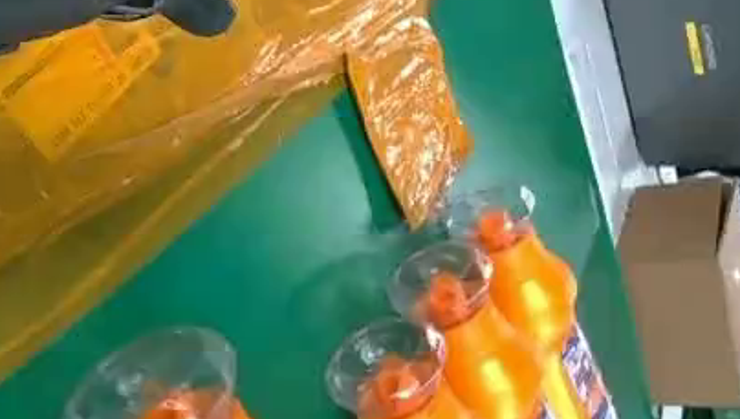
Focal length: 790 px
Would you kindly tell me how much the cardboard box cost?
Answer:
The photo can't show its price.
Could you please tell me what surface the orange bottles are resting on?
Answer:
The orange bottles are on a green surface.
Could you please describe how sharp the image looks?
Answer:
The image looks rather soft and slightly blurry, with little fine detail.
Where along the depth axis is the bottle caps at (x=152, y=405), counting from the camera (m)? Format: JSON
Answer:
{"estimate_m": 0.246}
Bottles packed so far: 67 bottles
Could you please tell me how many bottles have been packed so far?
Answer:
67 bottles
